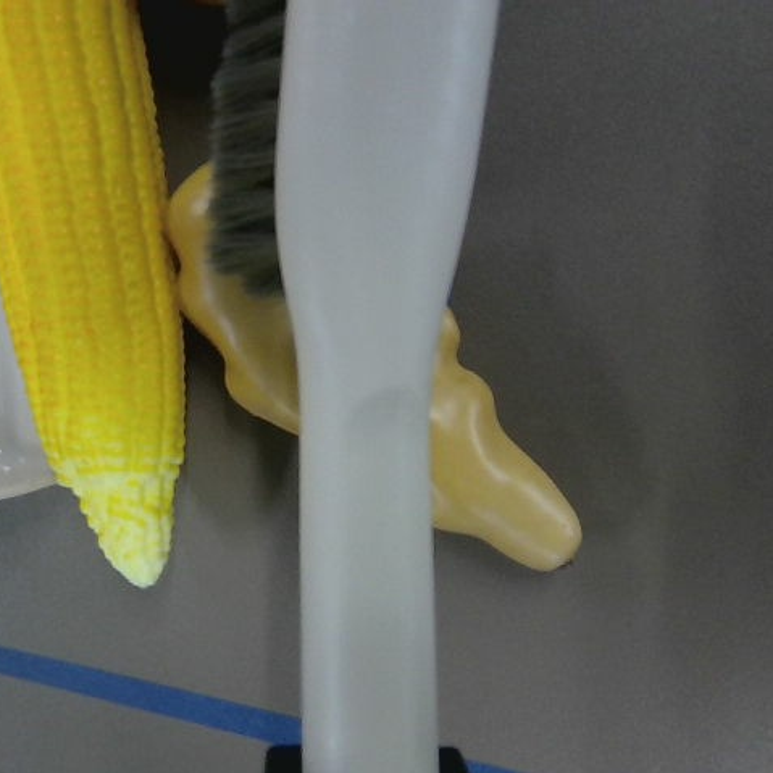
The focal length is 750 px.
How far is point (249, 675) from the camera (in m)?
0.23
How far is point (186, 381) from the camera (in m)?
0.22
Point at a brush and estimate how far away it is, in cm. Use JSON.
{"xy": [365, 197], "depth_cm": 10.6}
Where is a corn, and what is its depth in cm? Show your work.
Location: (52, 71)
Edge pixels: (4, 300), (172, 269)
Apparent span = √((172 - 4)² + (300 - 269)²) = 171 px
Physical span ≈ 4.4 cm
Distance = focal length × physical span / apparent span = 750 × 4.4 / 171 = 19.3 cm
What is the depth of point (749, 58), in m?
0.17
